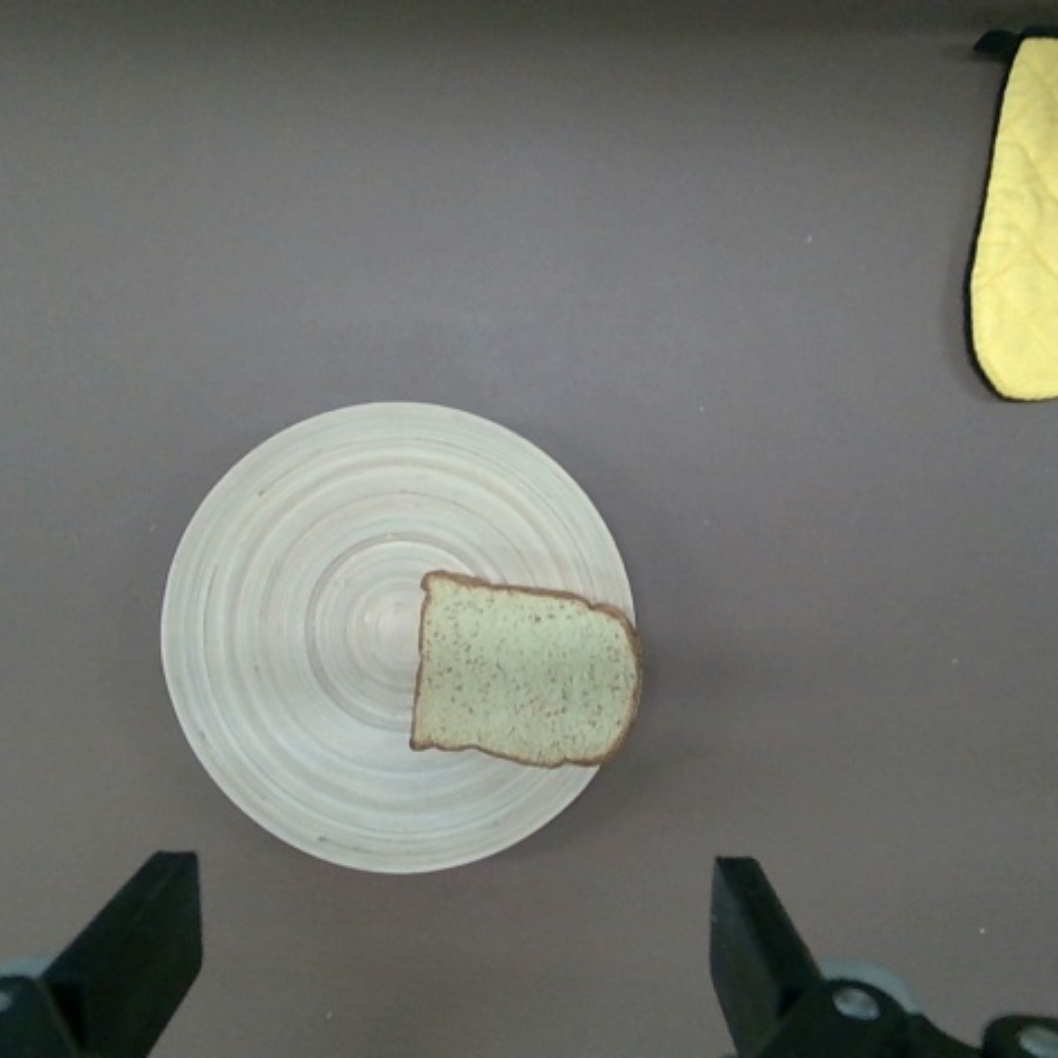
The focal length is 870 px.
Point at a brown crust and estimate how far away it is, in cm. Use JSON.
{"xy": [466, 580], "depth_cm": 55.2}
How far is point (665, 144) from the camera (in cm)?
55.8
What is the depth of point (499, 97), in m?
0.556
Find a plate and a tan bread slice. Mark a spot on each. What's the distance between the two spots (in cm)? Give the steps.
Plate: pixel (307, 553), depth ≈ 56.2 cm
Tan bread slice: pixel (531, 672), depth ≈ 54.1 cm
Offset across the image ≈ 16.2 cm
Depth offset = 56.2 − 54.1 = 2.1 cm
Straight-line distance = √(offset across the image² + depth offset²) = √(16.2² + 2.1²) = 16.3 cm
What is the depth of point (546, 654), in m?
0.538
